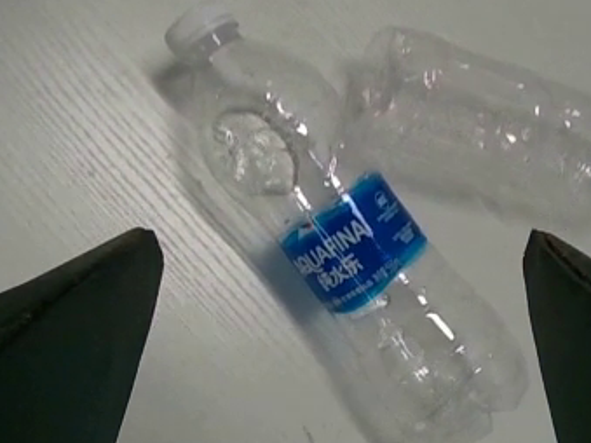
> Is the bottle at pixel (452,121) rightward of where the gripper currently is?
yep
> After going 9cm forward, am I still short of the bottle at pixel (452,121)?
yep
